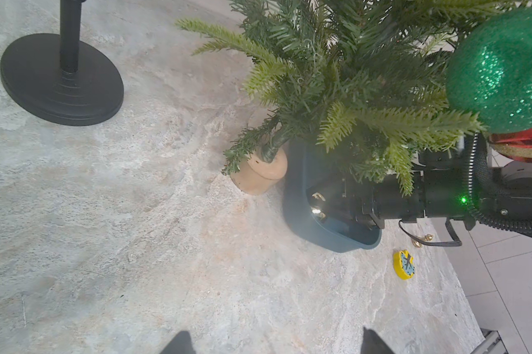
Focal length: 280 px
Across and up/down, how far is the green bauble from where the TCP is pointing?
110 mm to the right; 72 mm up
how far do the fingers have to go forward to get to the green bauble
roughly 74 mm
